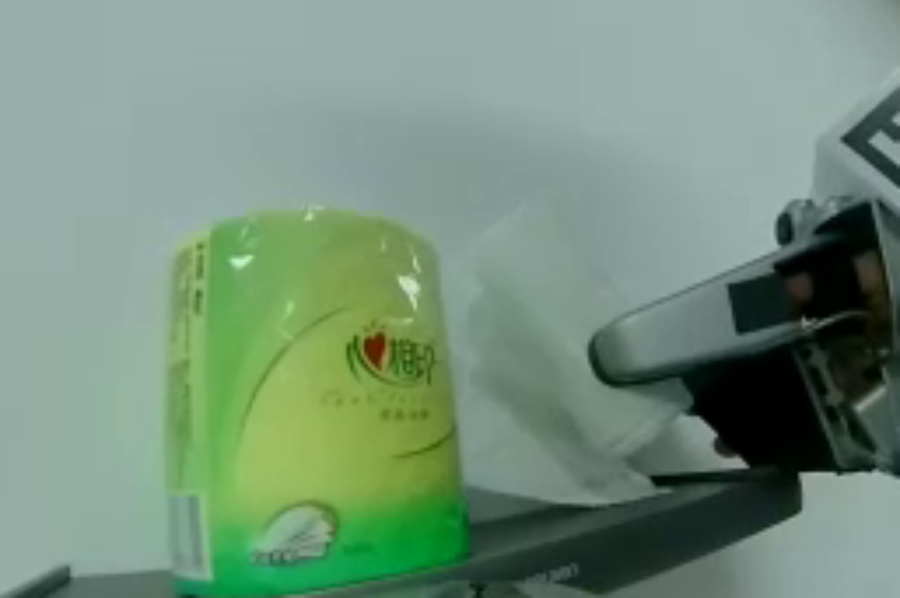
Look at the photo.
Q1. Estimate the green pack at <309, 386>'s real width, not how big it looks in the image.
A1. The green pack at <309, 386>: about 81 mm.

